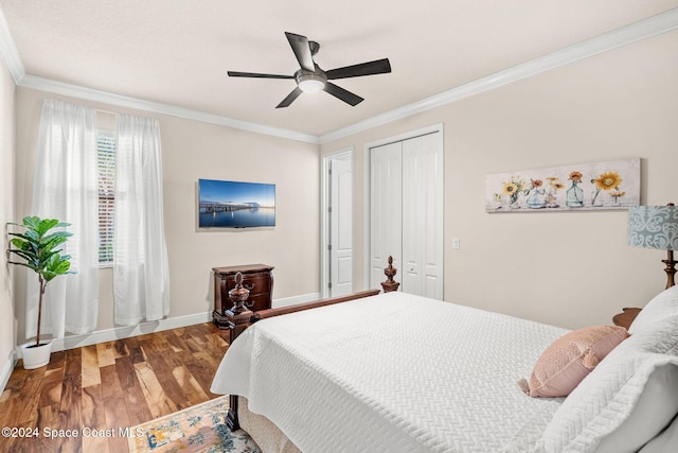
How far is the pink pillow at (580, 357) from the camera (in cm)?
115.4
